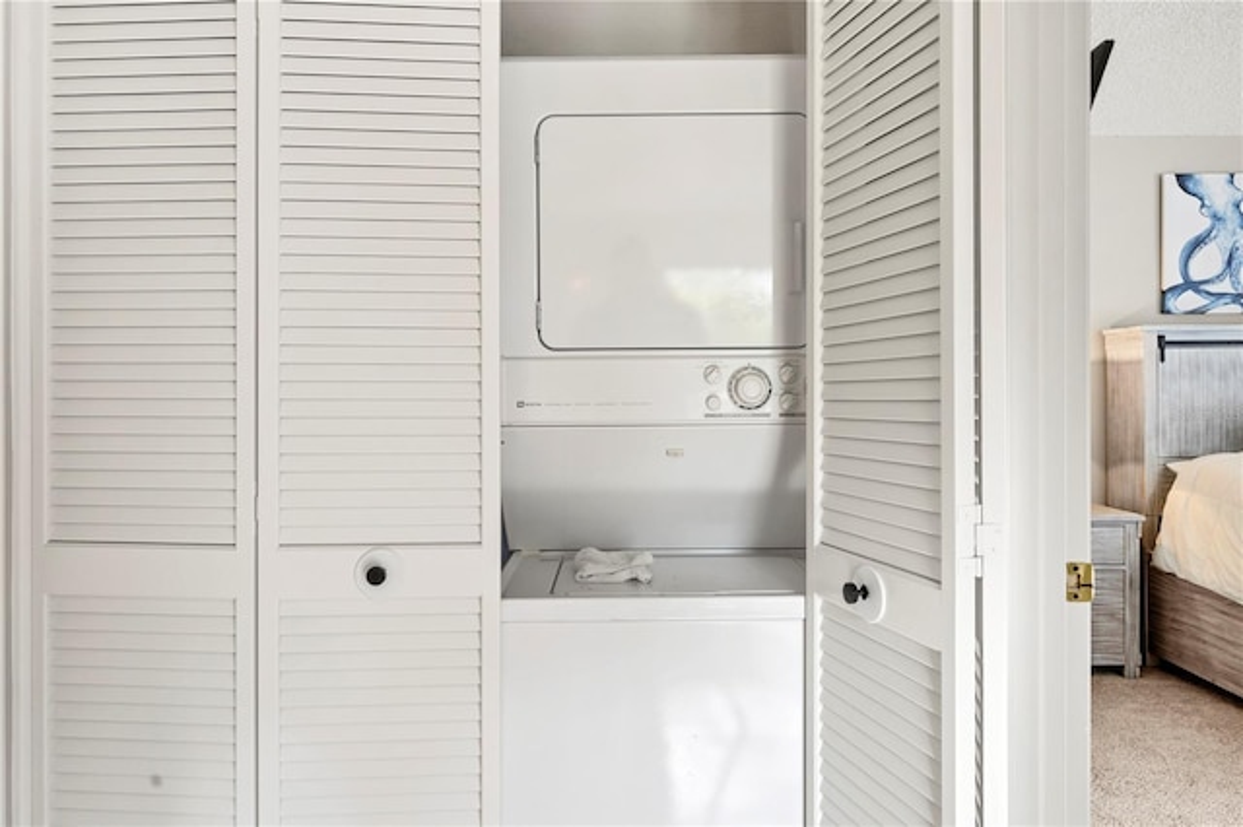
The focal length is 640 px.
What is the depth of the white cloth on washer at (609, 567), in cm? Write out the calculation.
Edge pixels: (573, 564), (651, 568)
Actual size ≈ 18.7 cm
Apparent size = √((651 − 573)² + (568 − 564)²) = 78 px
Depth = focal length × actual size ÷ apparent size = 640 × 18.7 ÷ 78 = 153.4 cm
